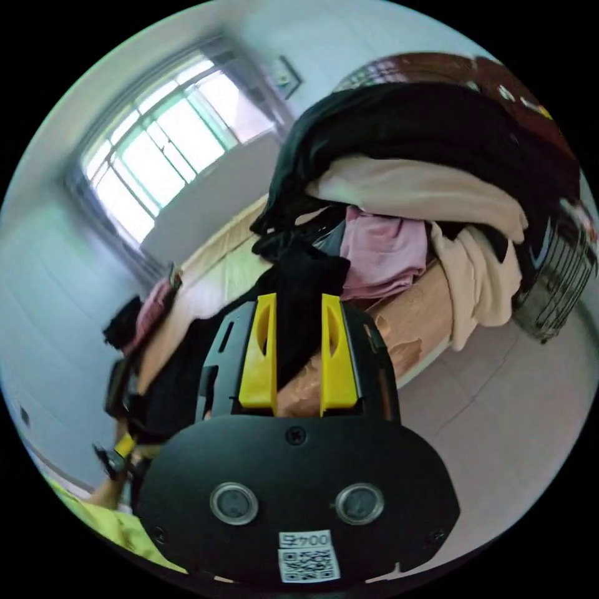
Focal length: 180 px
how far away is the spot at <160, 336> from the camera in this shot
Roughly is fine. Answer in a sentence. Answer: It's roughly 823 mm from the lens.
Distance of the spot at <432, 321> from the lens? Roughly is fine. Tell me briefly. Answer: Looks like 288 mm.
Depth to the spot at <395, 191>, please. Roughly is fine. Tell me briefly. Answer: About 271 mm from the camera.
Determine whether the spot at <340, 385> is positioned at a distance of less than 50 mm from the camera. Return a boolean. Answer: false
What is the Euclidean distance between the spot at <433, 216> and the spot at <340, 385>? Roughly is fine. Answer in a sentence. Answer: It's about 347 mm.
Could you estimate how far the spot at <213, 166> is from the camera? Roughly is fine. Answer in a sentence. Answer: The camera is 1744 mm from the spot at <213, 166>.
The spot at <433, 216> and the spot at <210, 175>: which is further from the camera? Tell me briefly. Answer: Probably the spot at <210, 175>.
